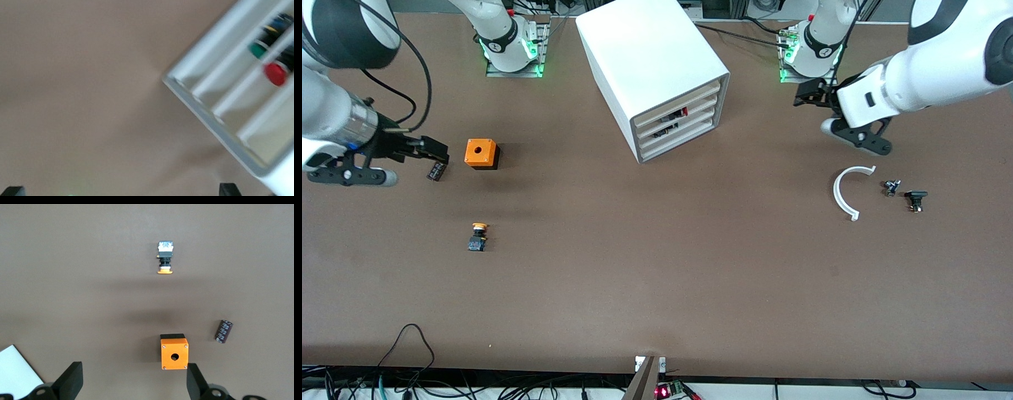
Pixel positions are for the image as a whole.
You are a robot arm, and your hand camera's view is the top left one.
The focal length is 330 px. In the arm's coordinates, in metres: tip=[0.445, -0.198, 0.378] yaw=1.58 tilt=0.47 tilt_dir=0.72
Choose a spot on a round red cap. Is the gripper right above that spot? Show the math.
Round red cap: pixel (278, 73)
Where the gripper would land: (58, 8)
Offset right in the picture ≈ 0.267 m
Offset up in the picture ≈ -0.072 m
Picture right, in the arm's axes = (cos(yaw), sin(yaw)) = (cos(1.58), sin(1.58)) = (-0.009, 1.000)
Picture up, in the arm's axes = (-sin(yaw), cos(yaw)) = (-1.000, -0.009)
Move = offset right × picture right + offset up × picture up = 0.267 × (-0.009, 1.000) + (-0.072) × (-1.000, -0.009) = (0.070, 0.268) m
Goal = tip + move = (0.445, -0.198) + (0.070, 0.268) = (0.515, 0.070) m
Distance to move = √(0.070² + 0.268²) = 0.277 m
Lined up (within 0.02 m)? 0.277 ≥ 0.02, so no
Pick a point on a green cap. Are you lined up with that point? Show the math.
Green cap: pixel (267, 40)
Where the gripper would land: (58, 8)
Offset right in the picture ≈ 0.298 m
Offset up in the picture ≈ -0.052 m
Picture right, in the arm's axes = (cos(yaw), sin(yaw)) = (cos(1.58), sin(1.58)) = (-0.009, 1.000)
Picture up, in the arm's axes = (-sin(yaw), cos(yaw)) = (-1.000, -0.009)
Move = offset right × picture right + offset up × picture up = 0.298 × (-0.009, 1.000) + (-0.052) × (-1.000, -0.009) = (0.049, 0.298) m
Goal = tip + move = (0.445, -0.198) + (0.049, 0.298) = (0.494, 0.100) m
Distance to move = √(0.049² + 0.298²) = 0.302 m
Lined up (within 0.02 m)? 0.302 ≥ 0.02, so no
